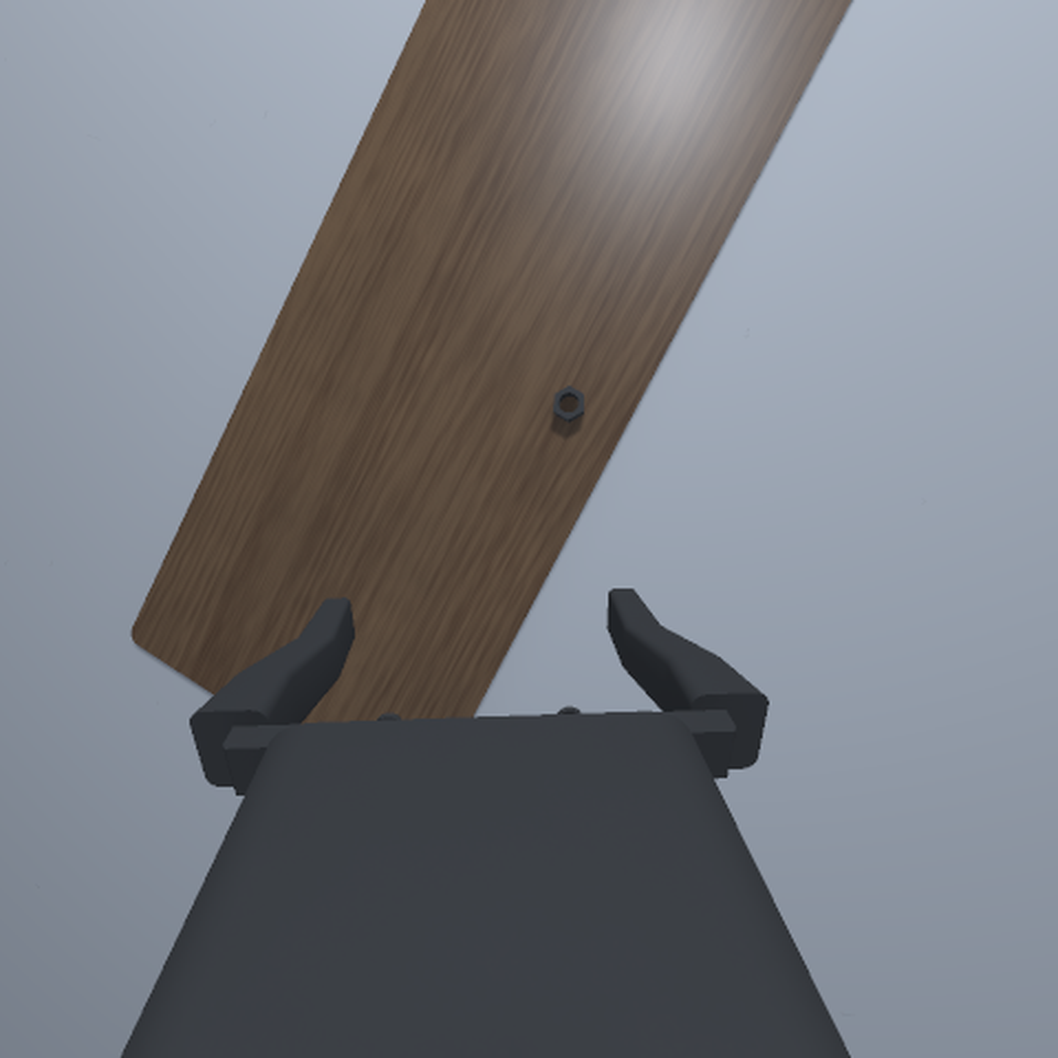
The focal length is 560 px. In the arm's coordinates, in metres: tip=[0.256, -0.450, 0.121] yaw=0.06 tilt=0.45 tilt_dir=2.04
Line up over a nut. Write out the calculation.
Nut: pixel (569, 393)
Spot straight below the gripper: (535, 576)
Error right in the picture: about 0.023 m
Error up in the picture: about 0.099 m
Picture right, in the arm's axes = (cos(yaw), sin(yaw)) = (cos(0.06), sin(0.06)) = (0.998, 0.060)
Picture up, in the arm's axes = (-sin(yaw), cos(yaw)) = (-0.060, 0.998)
Move = error right * picture right + error up * picture up = 0.023 * (0.998, 0.060) + 0.099 * (-0.060, 0.998) = (0.017, 0.100) m
Goal = tip + move = (0.256, -0.450) + (0.017, 0.100) = (0.273, -0.350) m
Length of the move = sqrt(0.017^2 + 0.100^2) = 0.101 m
Already lined up (within 0.02 m)? 0.101 >= 0.02, so no
